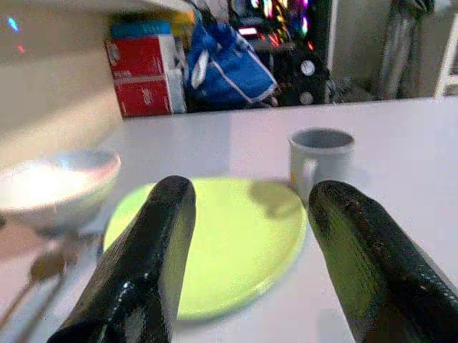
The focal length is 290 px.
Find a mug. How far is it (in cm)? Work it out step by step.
Position in the image: (322, 151)
Opposite edges: (290, 166), (350, 163)
Span in the image = sqrt((350 - 290)**2 + (166 - 163)**2) = 60 px
Actual span ~ 6.7 cm
Distance = focal length * actual span / span in the image = 290 * 6.7 / 60 = 32.4 cm
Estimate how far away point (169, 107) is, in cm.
84.6
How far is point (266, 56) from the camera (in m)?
1.091
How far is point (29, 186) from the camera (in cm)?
37.7
